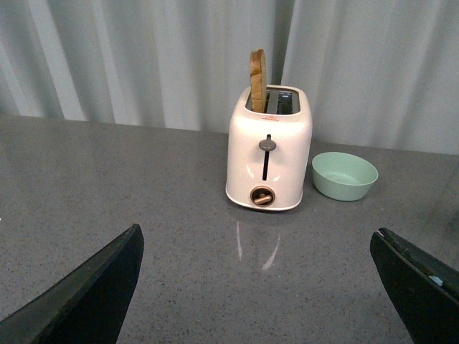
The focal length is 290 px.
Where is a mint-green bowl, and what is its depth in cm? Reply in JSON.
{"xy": [343, 175], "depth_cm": 58.6}
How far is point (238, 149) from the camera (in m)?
0.429
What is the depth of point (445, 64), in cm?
59.3
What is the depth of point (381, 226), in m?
0.462
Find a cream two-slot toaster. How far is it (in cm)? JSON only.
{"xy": [270, 141], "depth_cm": 38.9}
